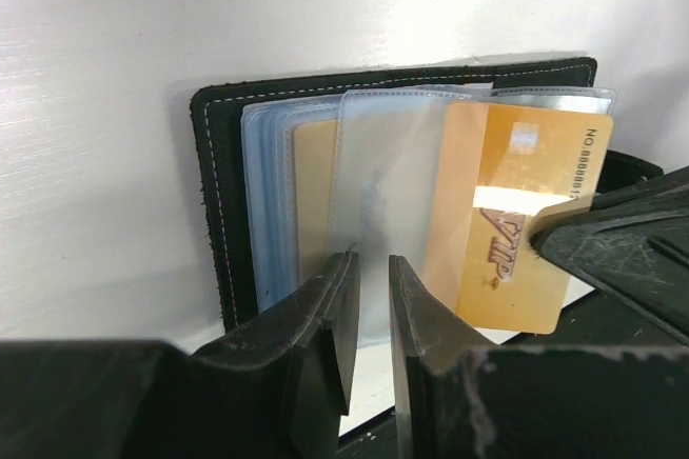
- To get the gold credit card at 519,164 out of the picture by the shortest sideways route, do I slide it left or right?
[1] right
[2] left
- 1
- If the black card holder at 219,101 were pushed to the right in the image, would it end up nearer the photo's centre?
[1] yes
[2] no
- 1
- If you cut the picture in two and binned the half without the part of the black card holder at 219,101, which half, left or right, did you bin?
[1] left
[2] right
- 2
